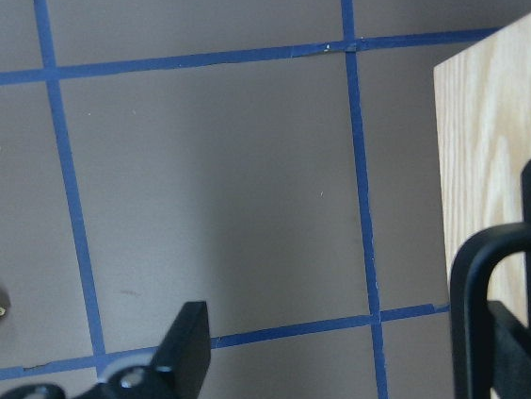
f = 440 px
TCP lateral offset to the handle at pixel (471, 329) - Right 4.2 cm
